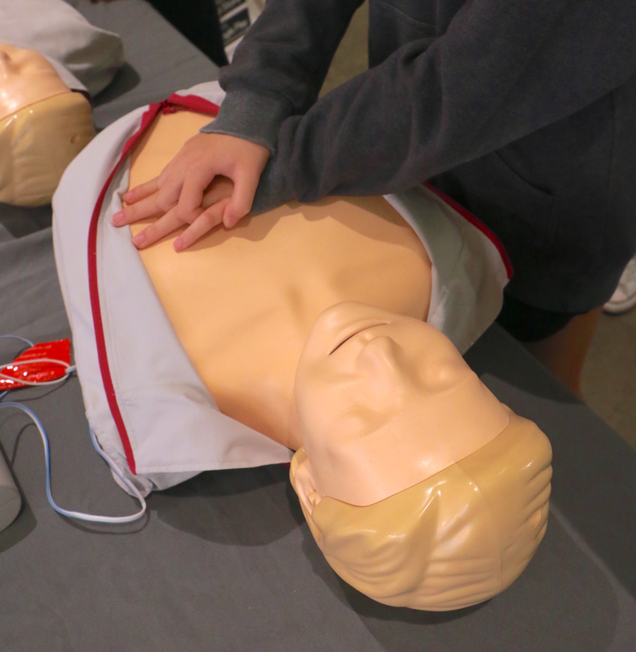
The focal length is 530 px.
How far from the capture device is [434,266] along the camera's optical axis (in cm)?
68

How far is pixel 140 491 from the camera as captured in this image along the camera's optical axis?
72 cm

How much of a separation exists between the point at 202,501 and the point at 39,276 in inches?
20.3

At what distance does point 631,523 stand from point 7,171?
3.61ft

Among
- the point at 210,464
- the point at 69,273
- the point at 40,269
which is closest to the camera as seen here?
the point at 210,464

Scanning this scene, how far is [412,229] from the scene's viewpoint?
0.71 metres

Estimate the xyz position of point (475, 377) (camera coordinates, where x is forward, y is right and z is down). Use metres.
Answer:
(0.52, 0.16, 0.05)

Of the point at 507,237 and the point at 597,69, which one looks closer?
the point at 597,69

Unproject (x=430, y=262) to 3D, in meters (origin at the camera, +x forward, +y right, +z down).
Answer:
(0.69, 0.15, -0.08)

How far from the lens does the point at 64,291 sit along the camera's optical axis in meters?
0.73

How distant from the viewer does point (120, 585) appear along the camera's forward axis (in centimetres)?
68

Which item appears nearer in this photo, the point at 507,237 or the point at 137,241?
the point at 137,241

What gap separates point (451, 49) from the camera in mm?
473

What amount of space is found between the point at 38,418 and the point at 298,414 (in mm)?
472

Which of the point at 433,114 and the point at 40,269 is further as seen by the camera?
the point at 40,269

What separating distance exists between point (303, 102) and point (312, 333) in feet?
1.13

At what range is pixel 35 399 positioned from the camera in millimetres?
822

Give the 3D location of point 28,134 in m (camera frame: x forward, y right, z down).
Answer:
(0.84, -0.46, -0.30)

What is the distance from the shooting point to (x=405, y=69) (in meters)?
0.53

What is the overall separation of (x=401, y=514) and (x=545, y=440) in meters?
0.16

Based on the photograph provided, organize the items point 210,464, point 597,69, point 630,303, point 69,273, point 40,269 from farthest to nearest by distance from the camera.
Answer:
point 630,303 → point 40,269 → point 69,273 → point 210,464 → point 597,69

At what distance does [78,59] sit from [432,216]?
2.80 feet

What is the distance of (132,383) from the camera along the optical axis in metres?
0.63
